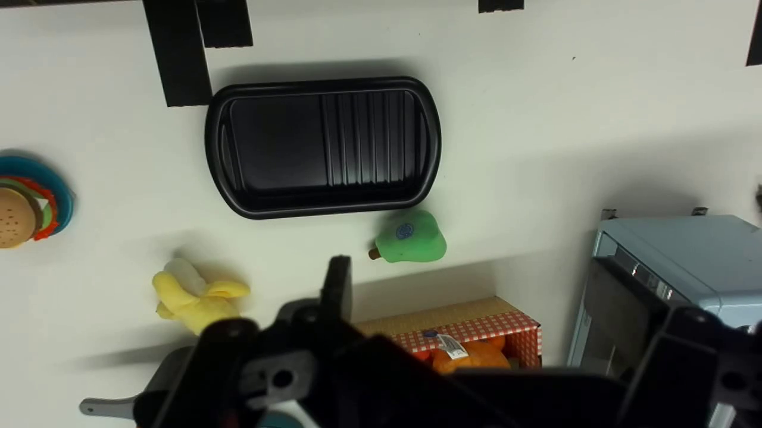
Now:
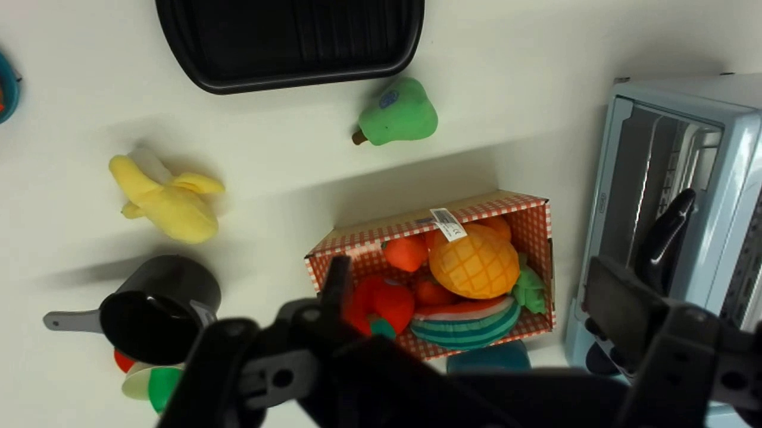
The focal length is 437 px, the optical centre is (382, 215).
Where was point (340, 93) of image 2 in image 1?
[361, 216]
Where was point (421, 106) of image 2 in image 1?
[434, 240]
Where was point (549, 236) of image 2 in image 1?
[539, 353]
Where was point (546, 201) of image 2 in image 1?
[538, 325]
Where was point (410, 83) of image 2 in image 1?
[424, 218]
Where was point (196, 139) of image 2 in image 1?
[228, 250]
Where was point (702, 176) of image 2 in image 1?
hidden
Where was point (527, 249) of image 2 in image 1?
[519, 356]
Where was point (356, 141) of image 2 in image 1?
[371, 256]
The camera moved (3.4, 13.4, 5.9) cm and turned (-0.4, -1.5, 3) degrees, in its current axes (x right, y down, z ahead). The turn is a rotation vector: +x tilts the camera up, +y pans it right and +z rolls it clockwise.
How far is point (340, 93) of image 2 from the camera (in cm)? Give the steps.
In image 1: (361, 216)
Lens distortion: small
With the camera's turn undone = (361, 216) rotated by (0.4, 1.5, -3) degrees = (372, 214)
Shift in y = 214 − 93 = 121 px
Pixels from centre = 214 − 215 = -1 px
Depth = (focal length × move down − pixels from centre × move ahead) / shift = (437 × 13.4 − (-1) × 5.9) / 121 = (5855.8 − (-5.9)) / 121 = 5861.7 / 121 = 48.4 cm
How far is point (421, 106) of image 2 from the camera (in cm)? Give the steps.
In image 1: (434, 240)
Lens distortion: small
With the camera's turn undone = (434, 240) rotated by (0.4, 1.5, -3) degrees = (447, 234)
Shift in y = 234 − 106 = 128 px
Pixels from centre = 234 − 215 = 19 px
Depth = (focal length × move down − pixels from centre × move ahead) / shift = (437 × 13.4 − 19 × 5.9) / 128 = (5855.8 − 112.1) / 128 = 5743.7 / 128 = 44.9 cm
